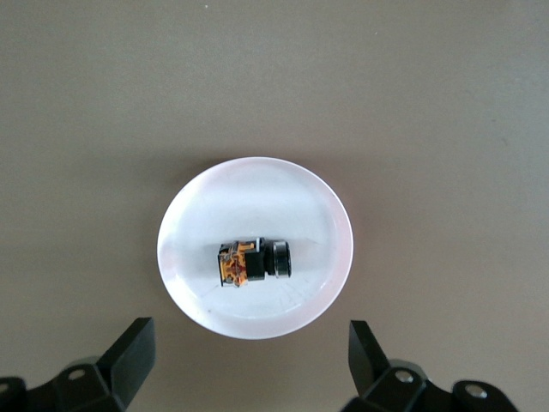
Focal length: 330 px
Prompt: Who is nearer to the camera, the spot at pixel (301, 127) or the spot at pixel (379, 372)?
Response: spot at pixel (379, 372)

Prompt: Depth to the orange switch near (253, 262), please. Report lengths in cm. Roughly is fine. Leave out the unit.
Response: 30

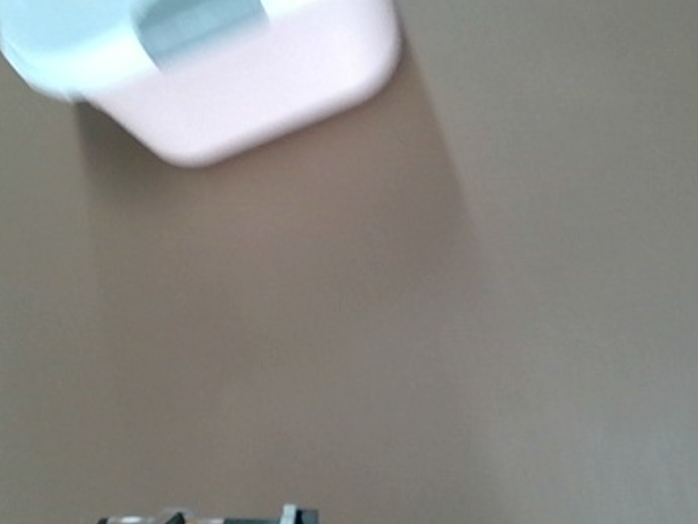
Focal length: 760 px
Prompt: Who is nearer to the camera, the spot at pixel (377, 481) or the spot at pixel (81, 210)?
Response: spot at pixel (377, 481)

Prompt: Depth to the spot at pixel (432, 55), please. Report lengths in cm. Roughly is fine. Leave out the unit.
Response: 54

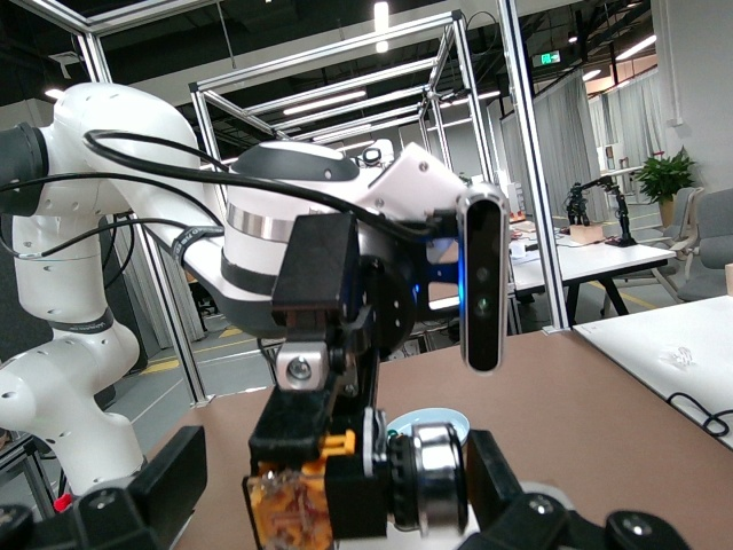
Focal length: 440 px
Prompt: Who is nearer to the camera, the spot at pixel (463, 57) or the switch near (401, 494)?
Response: switch near (401, 494)

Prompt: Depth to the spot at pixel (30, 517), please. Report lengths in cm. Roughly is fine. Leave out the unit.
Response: 11

